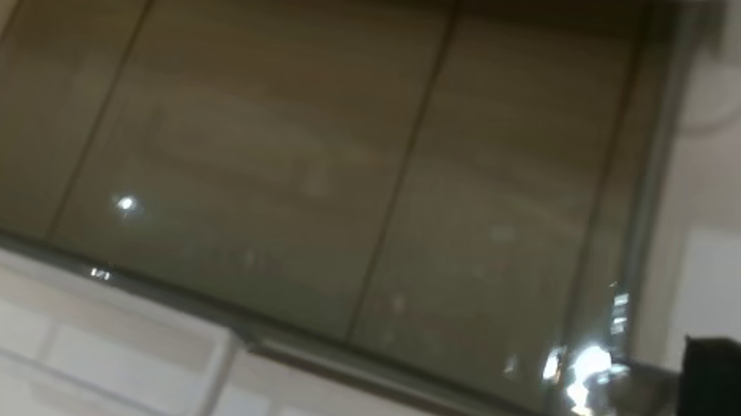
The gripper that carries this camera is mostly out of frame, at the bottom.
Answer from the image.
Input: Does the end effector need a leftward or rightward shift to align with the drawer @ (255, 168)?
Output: Left
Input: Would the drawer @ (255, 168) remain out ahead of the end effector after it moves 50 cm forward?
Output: No
